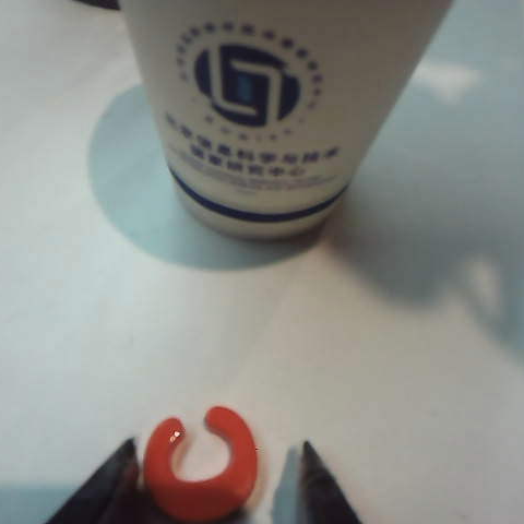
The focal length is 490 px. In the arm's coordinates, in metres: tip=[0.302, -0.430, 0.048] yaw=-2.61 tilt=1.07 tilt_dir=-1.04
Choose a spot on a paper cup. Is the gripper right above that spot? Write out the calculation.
Paper cup: pixel (262, 110)
Going straight down, the gripper lands at: (219, 472)
Error right in the image ≈ 0.007 m
Error up in the image ≈ 0.049 m
Image right, in the arm's axes = (cos(yaw), sin(yaw)) = (cos(-2.61), sin(-2.61)) = (-0.862, -0.507)
Image up, in the arm's axes = (-sin(yaw), cos(yaw)) = (0.507, -0.862)
Move = error right · image right + error up · image up = 0.007 · (-0.862, -0.507) + 0.049 · (0.507, -0.862) = (0.019, -0.046) m
New position = tip + move = (0.302, -0.430) + (0.019, -0.046) = (0.321, -0.476) m
Length of the move = √(0.019² + (-0.046)²) = 0.050 m
Lined up (within 0.02 m)? 0.050 ≥ 0.02, so no
